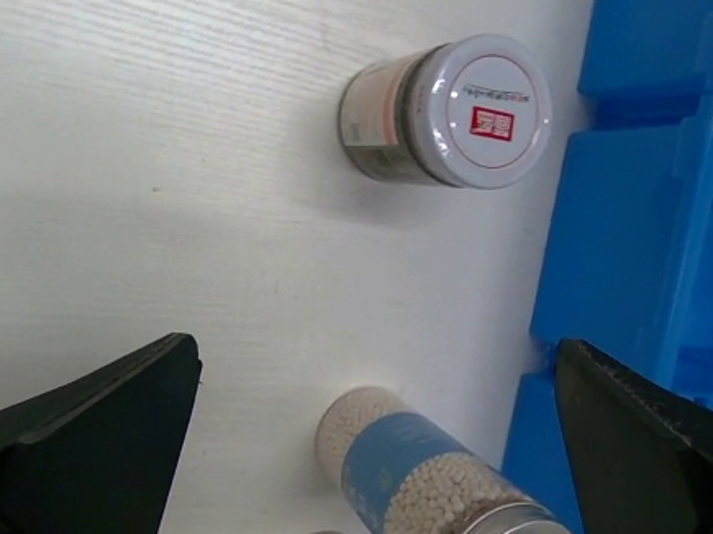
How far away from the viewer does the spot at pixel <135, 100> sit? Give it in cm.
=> 29cm from the camera.
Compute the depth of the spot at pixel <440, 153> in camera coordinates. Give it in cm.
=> It's roughly 25cm from the lens.
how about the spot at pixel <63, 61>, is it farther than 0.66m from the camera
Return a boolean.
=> false
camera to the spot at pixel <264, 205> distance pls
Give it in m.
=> Estimated at 0.32m.
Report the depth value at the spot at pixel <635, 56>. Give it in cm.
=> 34cm.
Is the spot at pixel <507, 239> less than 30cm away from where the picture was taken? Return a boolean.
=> false
